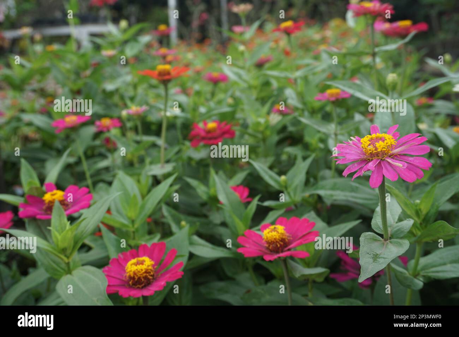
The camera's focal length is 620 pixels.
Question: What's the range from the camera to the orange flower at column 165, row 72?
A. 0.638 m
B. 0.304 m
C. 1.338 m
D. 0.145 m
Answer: A

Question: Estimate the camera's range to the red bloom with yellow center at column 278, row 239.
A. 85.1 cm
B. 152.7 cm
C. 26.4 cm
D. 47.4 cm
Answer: D

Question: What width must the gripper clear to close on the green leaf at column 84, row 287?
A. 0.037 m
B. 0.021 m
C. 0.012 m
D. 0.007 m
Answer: A

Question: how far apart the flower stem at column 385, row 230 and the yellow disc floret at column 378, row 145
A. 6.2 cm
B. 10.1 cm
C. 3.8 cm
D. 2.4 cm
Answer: A

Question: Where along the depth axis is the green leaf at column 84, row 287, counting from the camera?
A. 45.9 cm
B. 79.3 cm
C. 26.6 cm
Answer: A

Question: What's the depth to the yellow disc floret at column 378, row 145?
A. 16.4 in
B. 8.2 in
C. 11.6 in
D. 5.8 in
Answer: A

